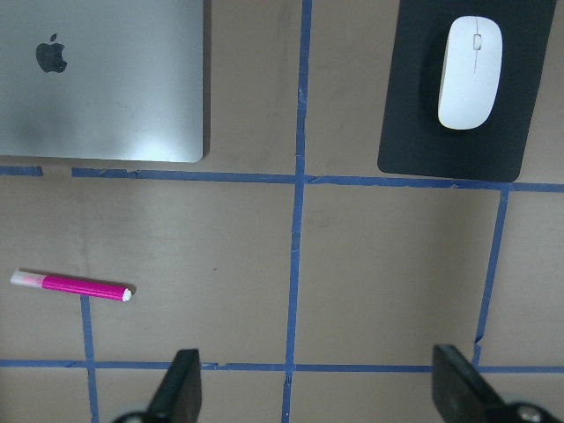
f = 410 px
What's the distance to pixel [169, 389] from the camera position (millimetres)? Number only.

119

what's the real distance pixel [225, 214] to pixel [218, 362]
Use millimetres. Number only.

190

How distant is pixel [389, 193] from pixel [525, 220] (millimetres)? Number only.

168

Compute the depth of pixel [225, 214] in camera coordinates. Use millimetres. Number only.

465

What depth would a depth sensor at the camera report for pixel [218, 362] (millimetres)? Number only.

509

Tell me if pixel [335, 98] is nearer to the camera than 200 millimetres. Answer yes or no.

No.

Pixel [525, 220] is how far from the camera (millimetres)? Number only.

481

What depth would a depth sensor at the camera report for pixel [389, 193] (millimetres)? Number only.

467

